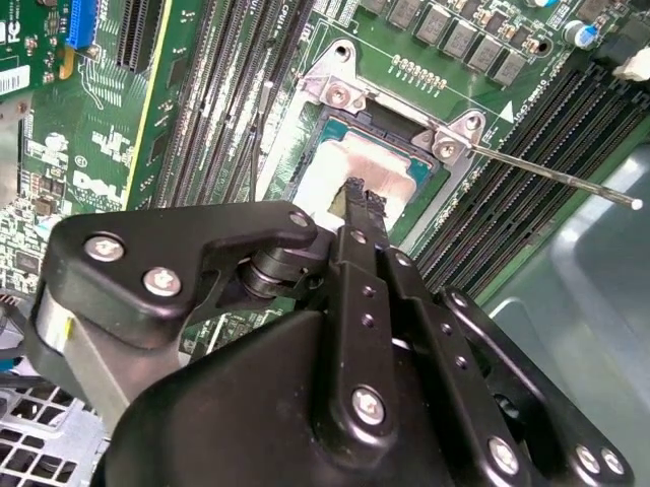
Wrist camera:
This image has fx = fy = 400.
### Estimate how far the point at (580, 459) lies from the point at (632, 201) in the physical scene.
Between the point at (632, 201) and the point at (580, 459), the distance is 5.5 centimeters.

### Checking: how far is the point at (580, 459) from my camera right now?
Along the camera's viewing axis, the point at (580, 459) is 8.0 centimeters out.

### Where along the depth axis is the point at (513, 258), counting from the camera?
From the viewpoint of this photo, the point at (513, 258) is 18.6 centimeters away.

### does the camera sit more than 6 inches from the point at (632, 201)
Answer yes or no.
No.

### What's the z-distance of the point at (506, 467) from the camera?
The point at (506, 467) has a depth from the camera of 6.4 centimeters.

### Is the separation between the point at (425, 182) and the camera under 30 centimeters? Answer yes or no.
Yes.

